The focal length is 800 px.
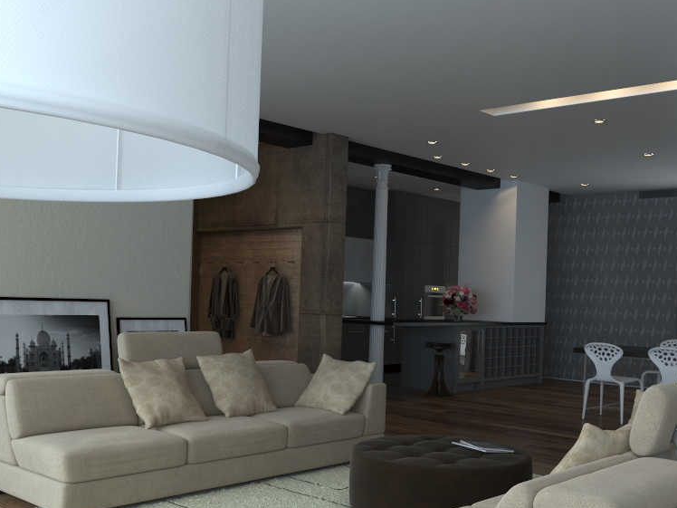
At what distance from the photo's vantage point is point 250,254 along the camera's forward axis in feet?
32.0

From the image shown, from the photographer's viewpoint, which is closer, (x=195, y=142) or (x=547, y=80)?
(x=195, y=142)

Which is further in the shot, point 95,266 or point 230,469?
point 95,266

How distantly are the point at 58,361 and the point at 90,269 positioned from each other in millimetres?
802

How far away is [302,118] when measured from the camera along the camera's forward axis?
811 centimetres

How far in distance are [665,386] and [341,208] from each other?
6181mm

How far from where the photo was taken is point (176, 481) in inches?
182

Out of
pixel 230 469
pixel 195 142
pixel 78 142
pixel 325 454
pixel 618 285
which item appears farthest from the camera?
pixel 618 285

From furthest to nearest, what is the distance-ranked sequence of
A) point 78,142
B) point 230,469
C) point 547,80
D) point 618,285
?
1. point 618,285
2. point 547,80
3. point 230,469
4. point 78,142

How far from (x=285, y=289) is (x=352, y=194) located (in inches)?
162

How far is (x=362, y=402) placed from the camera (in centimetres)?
589

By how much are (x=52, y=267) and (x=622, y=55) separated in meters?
4.60

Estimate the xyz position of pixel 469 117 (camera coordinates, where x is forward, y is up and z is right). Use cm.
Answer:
(776, 132, 126)

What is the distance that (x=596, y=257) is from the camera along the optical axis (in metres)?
12.6

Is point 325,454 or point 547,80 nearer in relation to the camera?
point 325,454

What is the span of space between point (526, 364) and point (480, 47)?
7.20 meters

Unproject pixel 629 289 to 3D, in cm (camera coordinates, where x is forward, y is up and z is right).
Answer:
(1216, -54, 447)

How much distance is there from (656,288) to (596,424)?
4.48m

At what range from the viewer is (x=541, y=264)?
12.1 metres

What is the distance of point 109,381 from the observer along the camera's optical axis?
16.5ft

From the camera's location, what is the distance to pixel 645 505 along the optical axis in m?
2.26

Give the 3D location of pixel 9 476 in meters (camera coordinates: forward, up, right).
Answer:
(4.55, -1.25, -1.85)

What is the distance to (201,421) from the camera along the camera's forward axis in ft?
17.0
